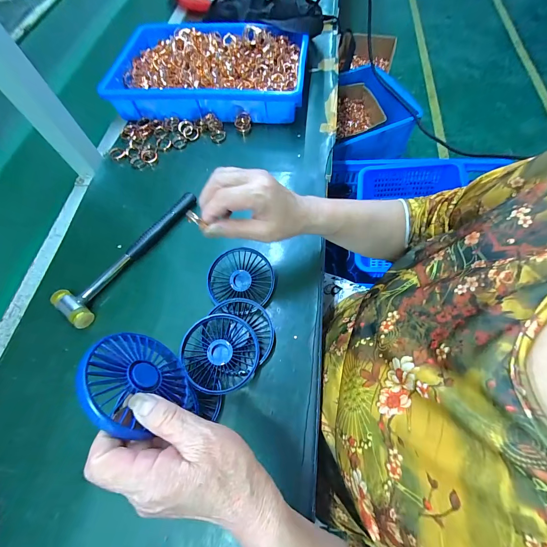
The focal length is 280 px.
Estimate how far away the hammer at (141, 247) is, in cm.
40.1
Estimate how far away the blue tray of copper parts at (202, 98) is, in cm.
53.9
